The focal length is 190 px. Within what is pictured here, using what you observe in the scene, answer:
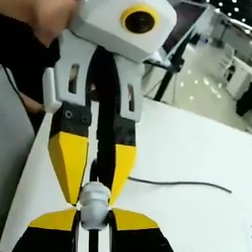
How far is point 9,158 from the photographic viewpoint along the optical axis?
1.027ft

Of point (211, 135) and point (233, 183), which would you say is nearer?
point (233, 183)

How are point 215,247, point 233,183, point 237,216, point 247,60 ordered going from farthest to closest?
point 247,60
point 233,183
point 237,216
point 215,247

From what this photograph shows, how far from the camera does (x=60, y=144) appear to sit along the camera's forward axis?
122 millimetres

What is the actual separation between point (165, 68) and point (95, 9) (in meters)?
0.562

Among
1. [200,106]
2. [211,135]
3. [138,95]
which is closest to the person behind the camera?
[138,95]

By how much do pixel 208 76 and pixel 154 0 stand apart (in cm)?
482.8

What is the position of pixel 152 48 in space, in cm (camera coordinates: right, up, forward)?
(2.4, 6.3, 15.0)

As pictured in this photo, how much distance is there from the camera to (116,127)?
6.16 inches

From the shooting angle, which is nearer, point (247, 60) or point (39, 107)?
point (39, 107)

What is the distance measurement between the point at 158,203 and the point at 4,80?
0.395 meters

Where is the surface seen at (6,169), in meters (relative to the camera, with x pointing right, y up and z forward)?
(-0.215, -0.083, 0.300)

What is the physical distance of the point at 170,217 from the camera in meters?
0.377

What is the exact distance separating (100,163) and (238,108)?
3.940 meters

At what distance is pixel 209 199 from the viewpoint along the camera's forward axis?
17.89 inches

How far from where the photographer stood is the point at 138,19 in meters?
0.121

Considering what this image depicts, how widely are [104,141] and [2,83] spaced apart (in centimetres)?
24.9

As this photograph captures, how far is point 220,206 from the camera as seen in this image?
45.0cm

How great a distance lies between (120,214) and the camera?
10.1cm

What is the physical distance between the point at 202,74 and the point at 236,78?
0.846 m

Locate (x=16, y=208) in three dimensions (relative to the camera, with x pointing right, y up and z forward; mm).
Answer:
(-174, -142, 265)

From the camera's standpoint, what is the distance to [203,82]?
3.857 meters
